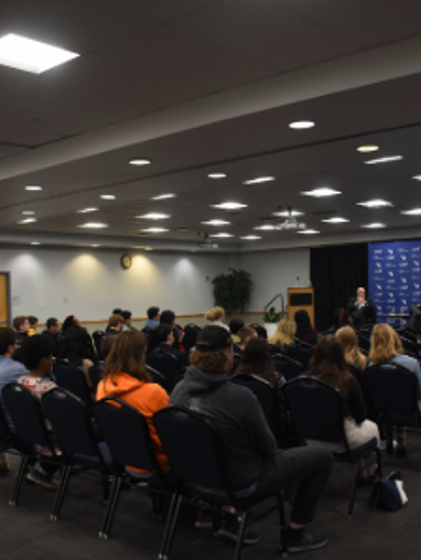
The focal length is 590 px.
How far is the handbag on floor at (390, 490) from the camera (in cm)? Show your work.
Opposite edges: (394, 470), (394, 510)
Physical size ≈ 26.0 cm
Size in the image = 510 - 470 = 40 px
Distance from the camera = focal length · physical size / size in the image = 590 · 26.0 / 40 = 383.5 cm
